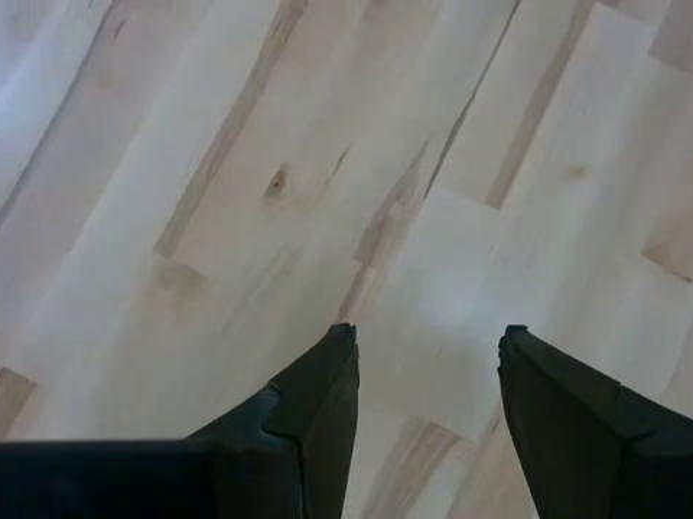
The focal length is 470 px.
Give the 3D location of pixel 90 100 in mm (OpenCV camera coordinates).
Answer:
(-157, -98, 302)

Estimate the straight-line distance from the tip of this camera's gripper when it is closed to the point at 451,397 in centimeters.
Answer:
16.9

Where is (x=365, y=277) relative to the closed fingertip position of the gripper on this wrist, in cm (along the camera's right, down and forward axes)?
(-0.8, -1.0, 16.7)

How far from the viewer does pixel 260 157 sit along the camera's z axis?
11.38 inches

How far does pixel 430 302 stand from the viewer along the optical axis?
0.270 metres

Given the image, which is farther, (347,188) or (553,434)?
(347,188)

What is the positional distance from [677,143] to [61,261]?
0.380 m

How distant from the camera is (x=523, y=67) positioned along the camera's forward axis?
11.23 inches

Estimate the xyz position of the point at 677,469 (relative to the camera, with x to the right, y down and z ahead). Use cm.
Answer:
(3.5, 2.2, 4.6)

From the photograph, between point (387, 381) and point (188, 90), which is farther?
point (188, 90)

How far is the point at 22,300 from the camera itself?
0.287m

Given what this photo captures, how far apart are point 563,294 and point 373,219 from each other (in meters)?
0.121

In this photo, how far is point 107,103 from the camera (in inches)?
11.84

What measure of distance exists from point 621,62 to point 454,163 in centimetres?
12.8

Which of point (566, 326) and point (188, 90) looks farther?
point (188, 90)

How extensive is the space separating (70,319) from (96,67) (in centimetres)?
15.6

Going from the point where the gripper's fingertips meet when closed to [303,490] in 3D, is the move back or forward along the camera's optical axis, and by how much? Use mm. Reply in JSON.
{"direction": "back", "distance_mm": 48}

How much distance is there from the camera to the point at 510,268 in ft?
0.882

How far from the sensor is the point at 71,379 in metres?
0.279

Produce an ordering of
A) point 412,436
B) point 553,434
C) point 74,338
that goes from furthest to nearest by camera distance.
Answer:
1. point 74,338
2. point 412,436
3. point 553,434

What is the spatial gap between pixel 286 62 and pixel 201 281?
14.5 cm

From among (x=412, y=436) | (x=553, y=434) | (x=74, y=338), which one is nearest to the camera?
(x=553, y=434)

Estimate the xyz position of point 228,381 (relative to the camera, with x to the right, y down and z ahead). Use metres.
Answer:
(-0.066, 0.070, 0.272)

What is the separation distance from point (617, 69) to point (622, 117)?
3.2 centimetres

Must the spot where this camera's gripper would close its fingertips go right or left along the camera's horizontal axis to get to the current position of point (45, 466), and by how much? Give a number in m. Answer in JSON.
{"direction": "left", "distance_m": 0.043}

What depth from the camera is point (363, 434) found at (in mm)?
263

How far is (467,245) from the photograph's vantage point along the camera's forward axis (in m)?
0.273
